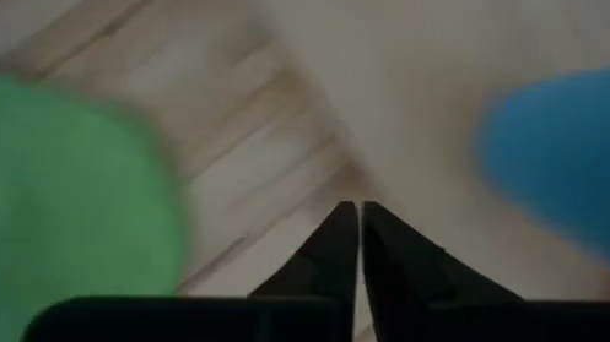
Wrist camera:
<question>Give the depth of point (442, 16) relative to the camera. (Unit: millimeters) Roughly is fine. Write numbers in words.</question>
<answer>One hundred sixty-two millimetres.</answer>
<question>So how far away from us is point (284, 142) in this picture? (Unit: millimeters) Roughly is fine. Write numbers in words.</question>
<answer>Three hundred five millimetres.</answer>
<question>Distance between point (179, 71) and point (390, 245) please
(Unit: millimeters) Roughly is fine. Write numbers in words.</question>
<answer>Two hundred forty millimetres.</answer>
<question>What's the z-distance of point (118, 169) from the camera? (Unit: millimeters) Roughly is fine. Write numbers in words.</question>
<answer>Two hundred seventy-six millimetres.</answer>
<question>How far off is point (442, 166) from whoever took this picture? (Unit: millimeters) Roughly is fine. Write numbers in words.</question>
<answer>One hundred seventy-five millimetres.</answer>
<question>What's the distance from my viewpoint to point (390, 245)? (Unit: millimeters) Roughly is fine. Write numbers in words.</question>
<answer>Seventy-eight millimetres.</answer>
